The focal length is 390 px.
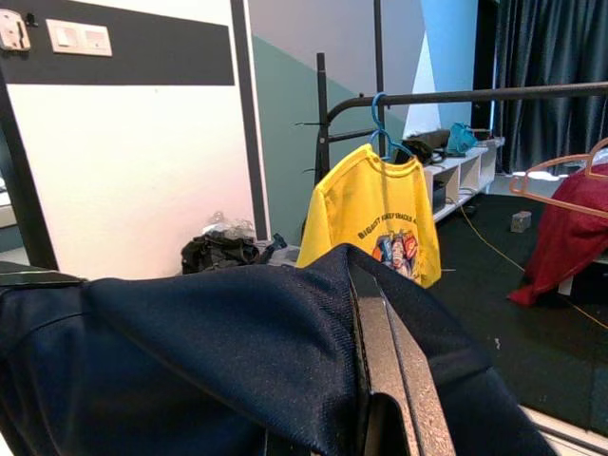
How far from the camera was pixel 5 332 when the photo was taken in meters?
0.123

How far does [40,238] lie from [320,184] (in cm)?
86.1

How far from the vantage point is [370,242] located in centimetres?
70.9

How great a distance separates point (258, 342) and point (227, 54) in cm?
145.1

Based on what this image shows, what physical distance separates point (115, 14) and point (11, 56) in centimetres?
29.6

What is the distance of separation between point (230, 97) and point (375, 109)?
83.1 cm

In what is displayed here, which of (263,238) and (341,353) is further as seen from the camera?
(263,238)

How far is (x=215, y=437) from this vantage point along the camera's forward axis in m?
0.089

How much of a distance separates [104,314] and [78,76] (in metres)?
1.148

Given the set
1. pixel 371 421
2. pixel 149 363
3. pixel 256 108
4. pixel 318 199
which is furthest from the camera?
pixel 256 108

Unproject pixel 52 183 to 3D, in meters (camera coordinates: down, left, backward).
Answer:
(-0.105, 0.677, -1.023)

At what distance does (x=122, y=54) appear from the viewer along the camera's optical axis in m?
1.101

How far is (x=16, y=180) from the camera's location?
977 millimetres

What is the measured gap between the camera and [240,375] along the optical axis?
7.8cm

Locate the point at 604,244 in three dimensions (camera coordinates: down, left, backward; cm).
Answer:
(7.6, -104.1, -131.5)

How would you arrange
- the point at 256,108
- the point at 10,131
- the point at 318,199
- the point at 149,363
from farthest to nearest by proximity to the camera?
1. the point at 256,108
2. the point at 10,131
3. the point at 318,199
4. the point at 149,363

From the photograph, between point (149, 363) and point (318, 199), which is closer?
point (149, 363)

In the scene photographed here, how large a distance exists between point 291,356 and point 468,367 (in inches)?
2.18

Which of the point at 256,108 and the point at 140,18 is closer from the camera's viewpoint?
the point at 140,18

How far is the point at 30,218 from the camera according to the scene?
101.4 cm

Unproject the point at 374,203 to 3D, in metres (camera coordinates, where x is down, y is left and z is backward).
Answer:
(-0.035, -0.131, -0.709)

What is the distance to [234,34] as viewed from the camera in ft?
4.506

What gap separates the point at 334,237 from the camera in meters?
0.659
